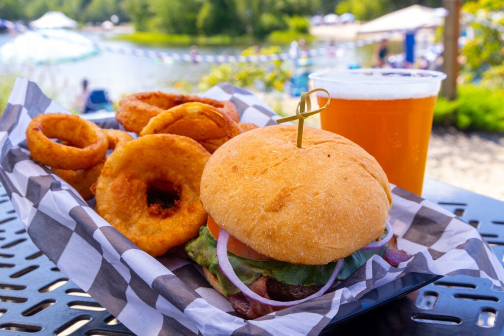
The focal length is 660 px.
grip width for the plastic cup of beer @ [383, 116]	10 centimeters
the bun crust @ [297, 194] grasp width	11 centimeters
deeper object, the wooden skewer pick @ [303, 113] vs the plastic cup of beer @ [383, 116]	the plastic cup of beer
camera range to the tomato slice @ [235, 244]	39 centimeters
